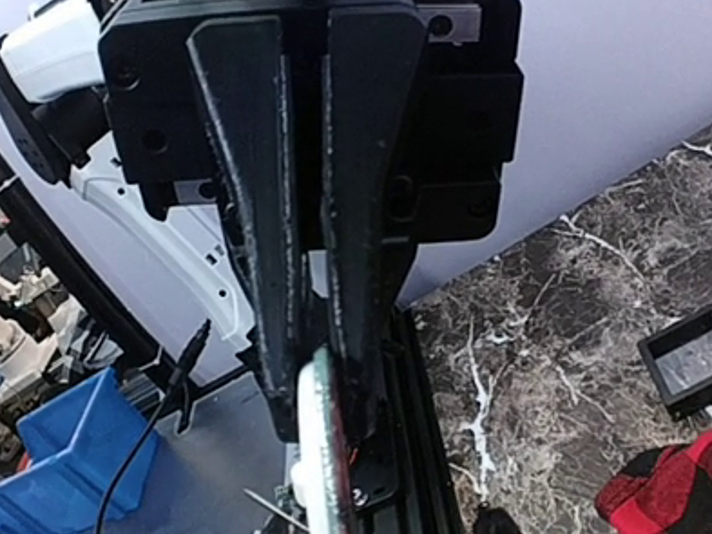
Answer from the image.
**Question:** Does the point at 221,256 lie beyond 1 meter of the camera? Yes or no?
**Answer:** no

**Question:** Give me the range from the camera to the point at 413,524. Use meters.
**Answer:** roughly 0.436 meters

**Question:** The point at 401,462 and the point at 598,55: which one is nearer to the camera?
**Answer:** the point at 401,462

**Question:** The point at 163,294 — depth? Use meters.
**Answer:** roughly 0.718 meters

